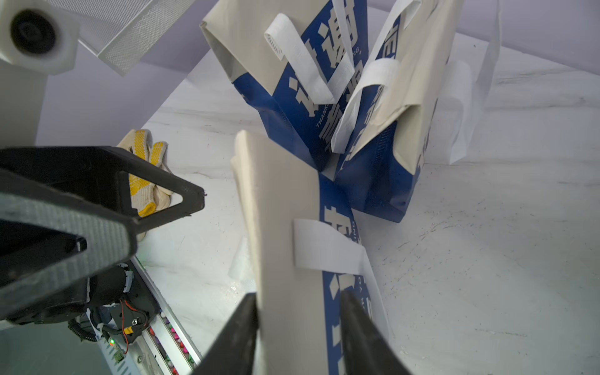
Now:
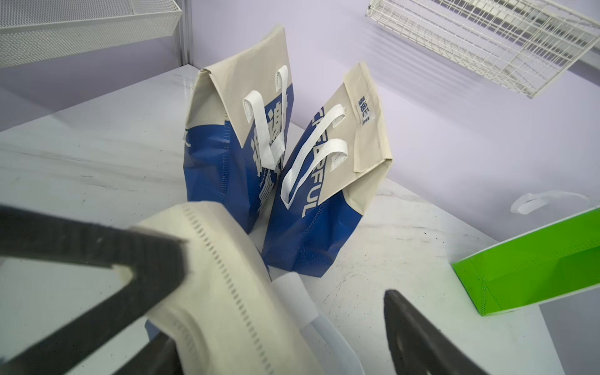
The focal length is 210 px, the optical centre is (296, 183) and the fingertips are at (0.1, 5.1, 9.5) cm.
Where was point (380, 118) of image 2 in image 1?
[443, 7]
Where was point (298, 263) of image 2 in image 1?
[368, 206]
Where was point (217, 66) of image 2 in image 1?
[213, 11]
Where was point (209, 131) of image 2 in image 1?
[248, 80]
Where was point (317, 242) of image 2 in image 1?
[381, 189]
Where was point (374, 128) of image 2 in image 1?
[424, 39]
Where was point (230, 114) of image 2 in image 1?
[245, 63]
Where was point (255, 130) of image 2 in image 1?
[291, 66]
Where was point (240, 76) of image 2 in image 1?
[250, 6]
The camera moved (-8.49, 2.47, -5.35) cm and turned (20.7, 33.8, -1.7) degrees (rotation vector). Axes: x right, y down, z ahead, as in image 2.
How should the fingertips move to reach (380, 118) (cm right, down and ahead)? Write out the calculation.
Match in image 1: (443, 7)
Lens distortion: small
Corrected for the turn = (443, 7) rotated by (-20.7, -33.8, 1.7) degrees = (292, 129)
Disparity in x = 292 - 380 = -88 px
Pixels from centre = 292 - 296 = -4 px
Depth = (focal length × move right - pixels from centre × move ahead) / disparity = (210 × (-8.49) - (-4) × (-5.35)) / (-88) = (-1782.9 - 21.4) / (-88) = -1804.3 / (-88) = 20.5 cm
Right of the camera ≈ 8.2 cm
Down from the camera ≈ -5.9 cm
Offset = (right, down, depth) - fingertips = (8.2, -5.9, 20.5) - (0.1, 5.1, 9.5) = (8.1, -11.0, 11.0) cm
Between the fingers? no
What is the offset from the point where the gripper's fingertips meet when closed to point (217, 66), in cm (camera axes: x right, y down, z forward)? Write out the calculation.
Match in image 1: (213, 11)
Lens distortion: small
Corrected for the turn = (213, 11) rotated by (-20.7, -33.8, 1.7) degrees = (60, 59)
Disparity in x = 60 - 217 = -157 px
Pixels from centre = 60 - 296 = -236 px
Depth = (focal length × move right - pixels from centre × move ahead) / disparity = (210 × (-8.49) - (-236) × (-5.35)) / (-157) = (-1782.9 - 1262.6) / (-157) = -3045.5 / (-157) = 19.4 cm
Right of the camera ≈ -7.3 cm
Down from the camera ≈ -10.0 cm
Offset = (right, down, depth) - fingertips = (-7.3, -10.0, 19.4) - (0.1, 5.1, 9.5) = (-7.4, -15.1, 9.9) cm
Between the fingers? no
